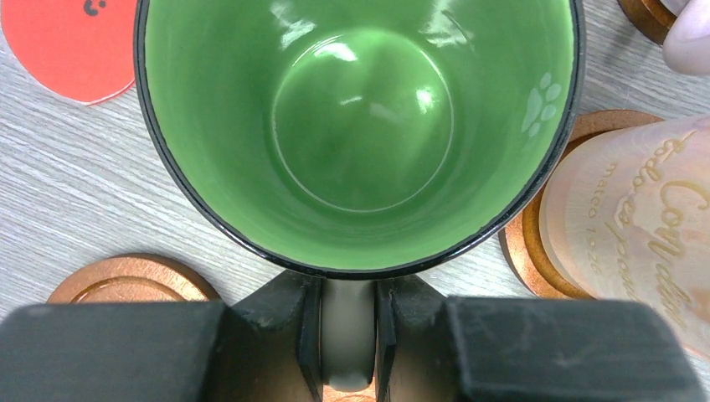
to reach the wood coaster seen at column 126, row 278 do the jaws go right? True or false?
False

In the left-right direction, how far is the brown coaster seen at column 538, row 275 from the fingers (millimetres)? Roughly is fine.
Right by 98 mm

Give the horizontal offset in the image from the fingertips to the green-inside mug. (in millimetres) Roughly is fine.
Right by 4 mm

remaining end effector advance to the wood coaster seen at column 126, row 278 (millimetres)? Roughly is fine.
Roughly 12 mm

